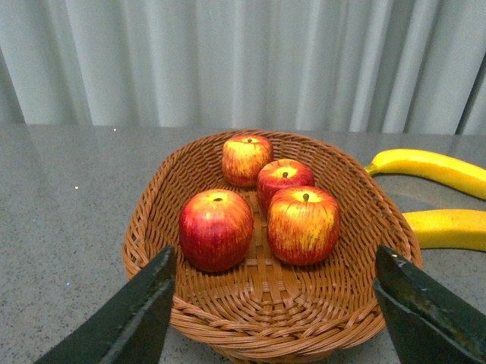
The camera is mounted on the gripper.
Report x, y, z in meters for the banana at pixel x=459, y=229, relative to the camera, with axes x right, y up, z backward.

(0.234, -0.046, -0.323)

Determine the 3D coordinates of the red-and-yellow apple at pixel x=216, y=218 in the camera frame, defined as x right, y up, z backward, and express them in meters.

(-0.022, -0.027, -0.257)

